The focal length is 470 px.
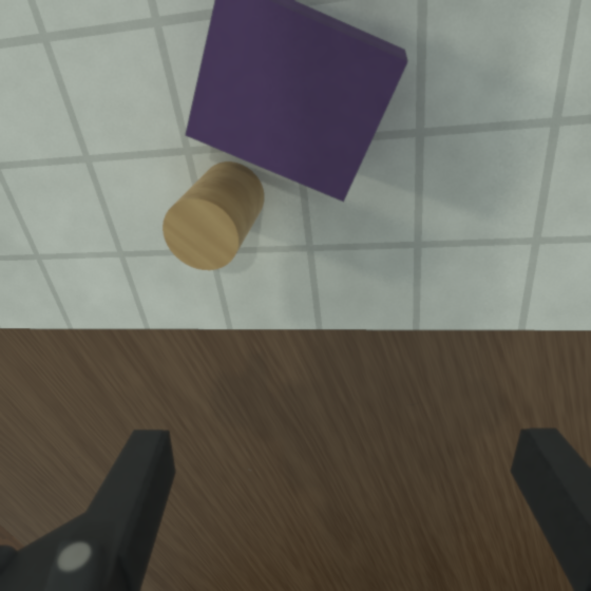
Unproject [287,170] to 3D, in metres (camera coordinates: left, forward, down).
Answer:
(0.003, 0.170, -0.045)

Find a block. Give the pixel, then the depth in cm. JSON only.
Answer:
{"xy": [292, 91], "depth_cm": 15.5}

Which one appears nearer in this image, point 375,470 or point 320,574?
point 375,470

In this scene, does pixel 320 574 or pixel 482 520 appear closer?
pixel 482 520

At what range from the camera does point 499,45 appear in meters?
0.17

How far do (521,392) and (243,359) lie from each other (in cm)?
15.5

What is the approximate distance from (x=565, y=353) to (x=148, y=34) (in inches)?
9.42

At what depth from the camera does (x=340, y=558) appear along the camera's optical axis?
1.227 ft

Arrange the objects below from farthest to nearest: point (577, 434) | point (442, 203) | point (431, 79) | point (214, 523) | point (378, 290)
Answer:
point (214, 523) > point (577, 434) > point (378, 290) > point (442, 203) > point (431, 79)

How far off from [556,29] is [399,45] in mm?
53

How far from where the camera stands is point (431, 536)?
1.110 feet

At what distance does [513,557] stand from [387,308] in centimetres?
23.2

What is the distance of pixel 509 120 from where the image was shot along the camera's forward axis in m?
0.18

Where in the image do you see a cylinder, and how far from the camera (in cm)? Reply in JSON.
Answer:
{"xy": [214, 216], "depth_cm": 17.5}

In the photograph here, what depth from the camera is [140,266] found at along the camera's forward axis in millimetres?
248

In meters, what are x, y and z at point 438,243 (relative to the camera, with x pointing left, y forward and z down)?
(-0.065, 0.213, -0.024)

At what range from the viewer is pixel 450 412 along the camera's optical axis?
27.1 centimetres

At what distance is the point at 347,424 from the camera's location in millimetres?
290

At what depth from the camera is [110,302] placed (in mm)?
265
